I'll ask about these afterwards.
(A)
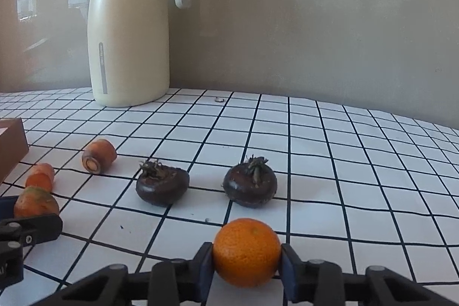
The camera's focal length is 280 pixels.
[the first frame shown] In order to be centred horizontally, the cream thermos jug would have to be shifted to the right.
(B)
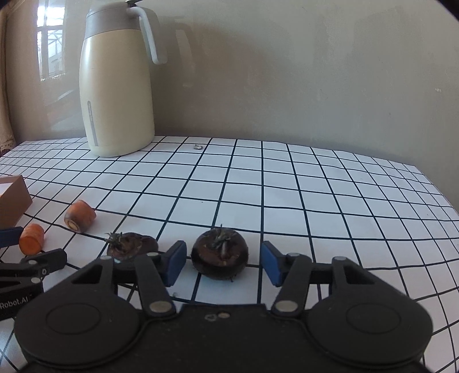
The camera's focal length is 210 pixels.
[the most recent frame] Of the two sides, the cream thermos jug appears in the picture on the left.
